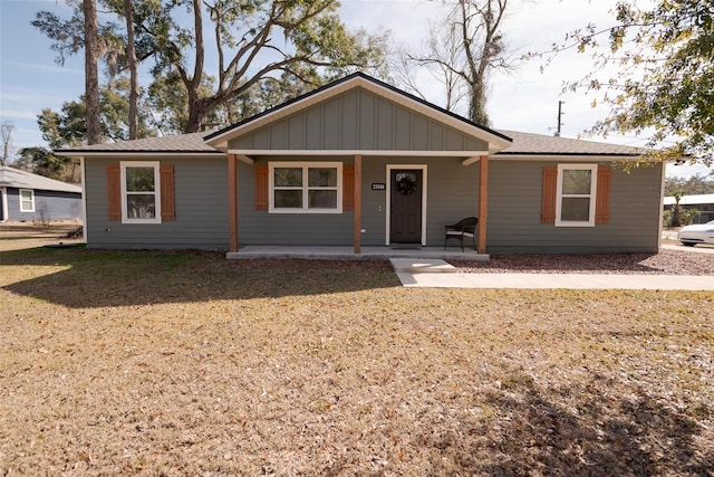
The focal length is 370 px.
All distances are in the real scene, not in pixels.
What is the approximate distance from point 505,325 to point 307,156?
6.74 meters

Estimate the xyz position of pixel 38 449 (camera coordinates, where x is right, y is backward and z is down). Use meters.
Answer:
(-1.75, -2.06, 1.16)

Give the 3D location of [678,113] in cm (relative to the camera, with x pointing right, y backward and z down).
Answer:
(302, -351, -117)

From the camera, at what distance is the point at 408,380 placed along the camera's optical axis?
2.90 meters

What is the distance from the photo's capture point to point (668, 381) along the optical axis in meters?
2.91

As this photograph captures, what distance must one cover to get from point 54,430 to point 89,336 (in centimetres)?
179

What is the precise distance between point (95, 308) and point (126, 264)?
3.37 m

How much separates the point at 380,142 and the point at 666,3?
486 centimetres

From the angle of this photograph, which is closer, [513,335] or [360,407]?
[360,407]

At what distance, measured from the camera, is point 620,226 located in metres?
9.45

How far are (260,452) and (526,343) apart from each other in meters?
2.71

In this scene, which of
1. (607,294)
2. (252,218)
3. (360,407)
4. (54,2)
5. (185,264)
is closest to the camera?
(360,407)

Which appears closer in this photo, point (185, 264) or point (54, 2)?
point (185, 264)

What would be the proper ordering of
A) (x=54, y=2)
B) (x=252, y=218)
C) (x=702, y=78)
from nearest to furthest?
(x=702, y=78), (x=252, y=218), (x=54, y=2)

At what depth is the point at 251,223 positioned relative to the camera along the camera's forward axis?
9.61m

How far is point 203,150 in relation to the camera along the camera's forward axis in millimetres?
9258

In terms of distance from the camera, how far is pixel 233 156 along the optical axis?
309 inches

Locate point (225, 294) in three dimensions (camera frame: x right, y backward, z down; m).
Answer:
(-1.92, -5.47, 0.82)

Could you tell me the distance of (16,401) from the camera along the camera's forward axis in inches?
100

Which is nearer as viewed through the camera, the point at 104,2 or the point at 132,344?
the point at 132,344

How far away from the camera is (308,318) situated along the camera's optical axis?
436 centimetres

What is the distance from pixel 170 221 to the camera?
31.6 ft

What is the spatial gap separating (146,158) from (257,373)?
27.6 feet
